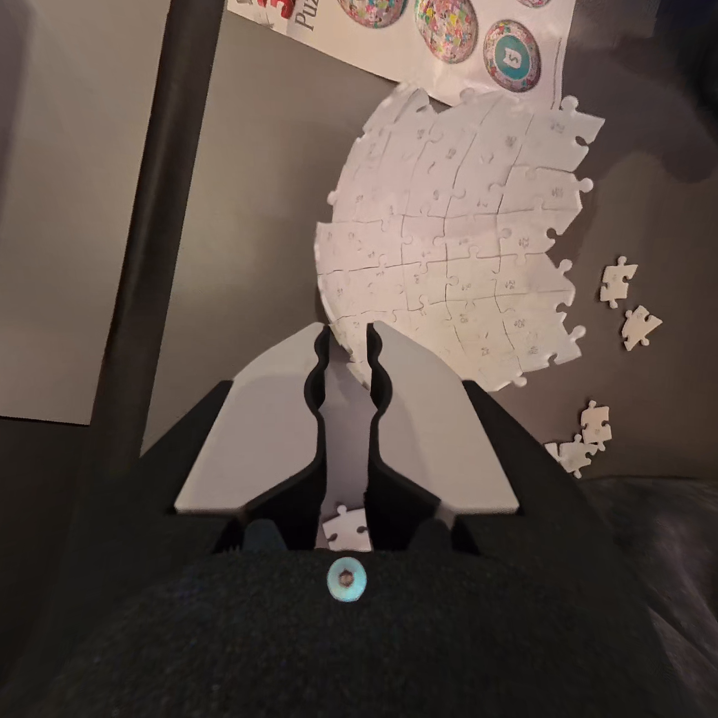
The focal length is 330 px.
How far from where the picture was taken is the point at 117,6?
5.86 inches

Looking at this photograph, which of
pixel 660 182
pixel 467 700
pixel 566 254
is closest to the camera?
pixel 467 700

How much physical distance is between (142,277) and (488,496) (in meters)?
0.18

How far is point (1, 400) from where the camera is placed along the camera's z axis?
0.496ft

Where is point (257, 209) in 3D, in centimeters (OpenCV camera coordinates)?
(-5.6, -8.2, 17.6)

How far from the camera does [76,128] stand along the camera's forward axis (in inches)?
5.86

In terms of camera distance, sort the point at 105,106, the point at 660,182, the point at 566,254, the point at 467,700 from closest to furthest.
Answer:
the point at 467,700 → the point at 105,106 → the point at 566,254 → the point at 660,182

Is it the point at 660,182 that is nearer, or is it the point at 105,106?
the point at 105,106

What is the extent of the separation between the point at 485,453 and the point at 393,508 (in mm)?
24

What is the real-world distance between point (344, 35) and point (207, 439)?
0.23 meters

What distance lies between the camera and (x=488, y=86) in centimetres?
20.9

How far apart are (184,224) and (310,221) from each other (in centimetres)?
6.6

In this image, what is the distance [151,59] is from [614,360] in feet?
1.17

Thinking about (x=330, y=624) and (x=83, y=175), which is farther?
(x=83, y=175)

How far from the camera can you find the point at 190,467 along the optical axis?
7.0 cm

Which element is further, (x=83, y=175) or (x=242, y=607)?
(x=83, y=175)

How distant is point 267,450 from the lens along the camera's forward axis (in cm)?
7.4

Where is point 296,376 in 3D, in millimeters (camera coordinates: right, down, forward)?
(-18, 5, 96)

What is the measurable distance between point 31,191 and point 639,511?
0.39 m

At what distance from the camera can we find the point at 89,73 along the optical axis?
0.15 m

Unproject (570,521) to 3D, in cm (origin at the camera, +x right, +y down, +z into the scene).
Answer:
(3.8, 3.0, 6.2)

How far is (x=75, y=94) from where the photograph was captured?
0.15 m

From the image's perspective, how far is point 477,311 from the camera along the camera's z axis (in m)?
0.18
